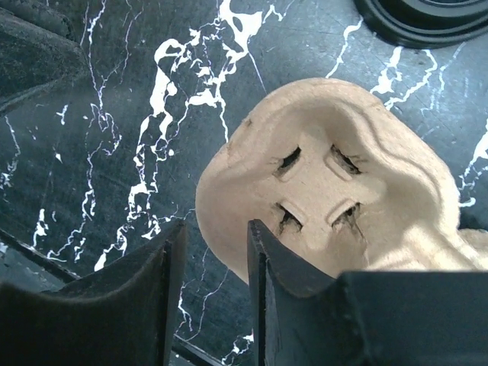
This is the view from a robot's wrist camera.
<question>depth of the black lid</question>
<answer>6.4 inches</answer>
<question>If the gripper were to line up with the black lid, would it shift left or right?</question>
<answer>Right</answer>
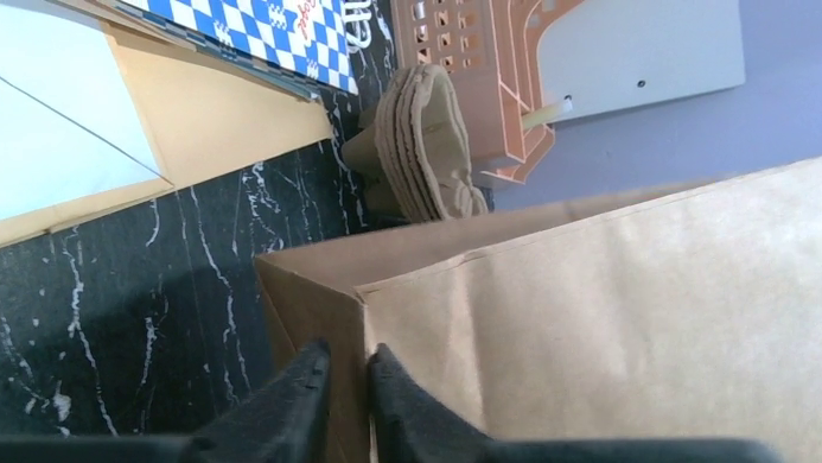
<question>depth of the brown paper bag at (655,319)</question>
<answer>7.7 inches</answer>
<question>If the gripper were to line up with the brown paper bag at (655,319), would it shift left or right?</question>
<answer>Right</answer>
